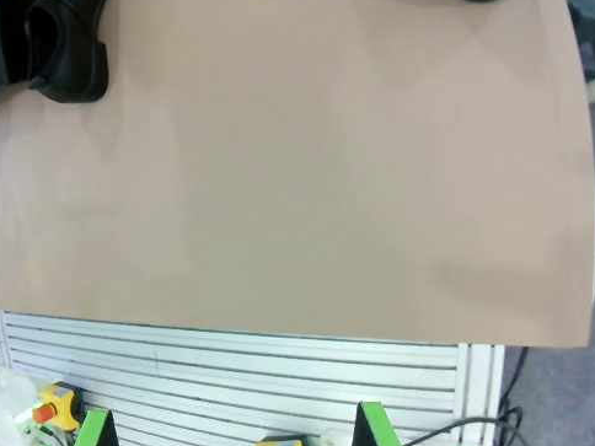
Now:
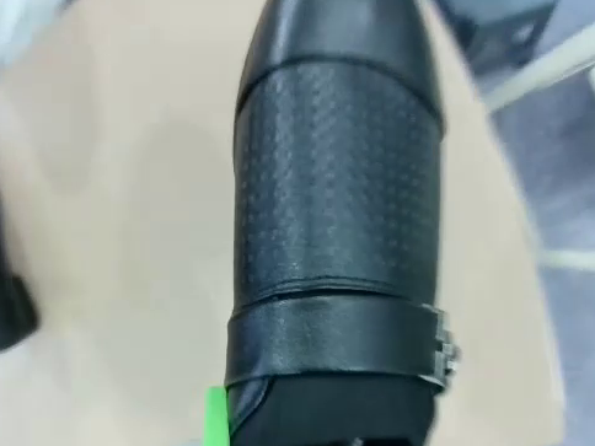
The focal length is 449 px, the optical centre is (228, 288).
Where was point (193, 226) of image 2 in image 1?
[291, 23]
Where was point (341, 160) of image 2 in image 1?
out of view
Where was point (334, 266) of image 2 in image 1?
out of view
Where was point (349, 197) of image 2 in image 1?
out of view
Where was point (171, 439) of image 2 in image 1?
[190, 231]
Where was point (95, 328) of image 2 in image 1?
[159, 102]
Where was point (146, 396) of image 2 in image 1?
[183, 178]
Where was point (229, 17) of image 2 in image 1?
out of view
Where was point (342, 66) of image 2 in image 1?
out of view
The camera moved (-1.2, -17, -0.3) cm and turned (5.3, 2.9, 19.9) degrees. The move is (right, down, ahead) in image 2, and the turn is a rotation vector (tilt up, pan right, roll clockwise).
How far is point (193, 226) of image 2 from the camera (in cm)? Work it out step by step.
In image 1: (291, 23)
Lens distortion: too large to triangulate
Estimated depth ≈ 41.1 cm
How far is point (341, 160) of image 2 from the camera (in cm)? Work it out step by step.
In image 1: out of view, so can't triangulate
Estimated depth ≈ 11.4 cm
